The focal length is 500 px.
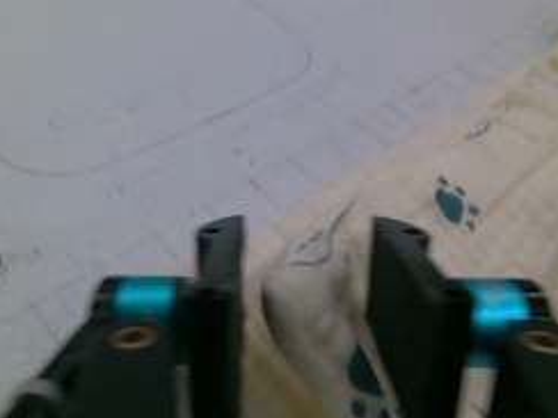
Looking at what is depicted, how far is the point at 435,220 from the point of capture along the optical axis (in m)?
0.145

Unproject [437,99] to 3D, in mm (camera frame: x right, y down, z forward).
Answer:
(71, -49, 229)

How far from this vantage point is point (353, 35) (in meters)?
0.252

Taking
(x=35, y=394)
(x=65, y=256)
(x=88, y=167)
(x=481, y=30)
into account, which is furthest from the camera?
(x=481, y=30)

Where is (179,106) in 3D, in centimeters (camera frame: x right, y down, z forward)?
(-3.8, -3.9, 19.2)

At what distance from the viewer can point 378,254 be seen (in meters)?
0.096

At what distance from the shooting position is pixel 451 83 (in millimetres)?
240

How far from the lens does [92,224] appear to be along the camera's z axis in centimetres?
14.9

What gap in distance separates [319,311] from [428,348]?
1.04 inches

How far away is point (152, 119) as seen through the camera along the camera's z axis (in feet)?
0.603

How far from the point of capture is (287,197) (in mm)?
171

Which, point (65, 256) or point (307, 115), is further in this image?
point (307, 115)

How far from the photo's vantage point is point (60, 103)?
180 millimetres

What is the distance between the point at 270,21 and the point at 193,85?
2.64 inches

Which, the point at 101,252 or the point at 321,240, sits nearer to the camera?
the point at 321,240

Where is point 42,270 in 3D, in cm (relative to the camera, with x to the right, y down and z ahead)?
(-6.6, 1.7, 13.5)

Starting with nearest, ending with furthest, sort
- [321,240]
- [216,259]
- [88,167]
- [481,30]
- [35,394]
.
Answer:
[35,394], [216,259], [321,240], [88,167], [481,30]

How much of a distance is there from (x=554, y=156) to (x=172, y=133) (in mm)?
144

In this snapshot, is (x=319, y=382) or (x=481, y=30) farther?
(x=481, y=30)

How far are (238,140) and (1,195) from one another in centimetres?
8.2

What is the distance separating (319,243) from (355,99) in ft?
0.399

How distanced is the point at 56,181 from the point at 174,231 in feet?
0.139

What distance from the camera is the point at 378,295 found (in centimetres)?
9.5
